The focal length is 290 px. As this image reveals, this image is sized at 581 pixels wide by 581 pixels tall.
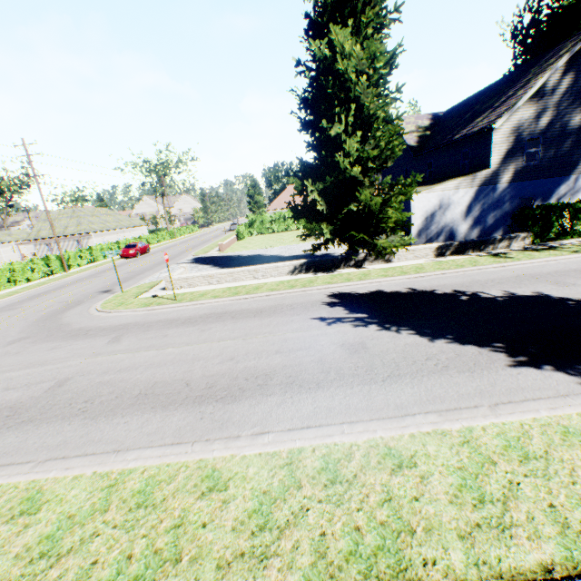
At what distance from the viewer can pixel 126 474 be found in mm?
4516

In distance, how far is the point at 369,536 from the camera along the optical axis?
10.8ft

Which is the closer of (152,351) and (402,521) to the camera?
(402,521)

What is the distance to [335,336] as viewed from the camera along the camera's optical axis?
8.45 m

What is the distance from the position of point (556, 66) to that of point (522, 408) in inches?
853

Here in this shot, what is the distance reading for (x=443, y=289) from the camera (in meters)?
11.3

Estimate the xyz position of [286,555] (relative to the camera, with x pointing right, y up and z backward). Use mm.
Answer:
(-45, -2929, -3215)

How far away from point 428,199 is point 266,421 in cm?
1815

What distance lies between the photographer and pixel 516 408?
502 centimetres

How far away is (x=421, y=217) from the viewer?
18.9m

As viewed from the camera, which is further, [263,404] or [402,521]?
[263,404]

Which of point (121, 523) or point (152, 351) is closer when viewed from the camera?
point (121, 523)

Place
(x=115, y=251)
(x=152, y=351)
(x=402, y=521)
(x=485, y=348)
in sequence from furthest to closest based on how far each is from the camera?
(x=115, y=251) > (x=152, y=351) > (x=485, y=348) > (x=402, y=521)

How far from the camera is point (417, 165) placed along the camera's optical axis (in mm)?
27547

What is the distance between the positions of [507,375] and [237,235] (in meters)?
36.7

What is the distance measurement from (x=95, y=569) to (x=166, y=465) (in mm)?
1377

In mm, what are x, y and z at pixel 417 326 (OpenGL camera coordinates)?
(3682, -1042, -8445)

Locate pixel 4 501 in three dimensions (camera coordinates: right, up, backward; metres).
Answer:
(-4.24, -3.13, -4.30)

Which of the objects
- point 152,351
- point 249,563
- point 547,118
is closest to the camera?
point 249,563

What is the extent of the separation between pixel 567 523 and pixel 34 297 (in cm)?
2573

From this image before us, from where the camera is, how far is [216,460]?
4562 millimetres

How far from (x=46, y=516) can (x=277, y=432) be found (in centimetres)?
337

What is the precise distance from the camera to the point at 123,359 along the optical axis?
8617 millimetres
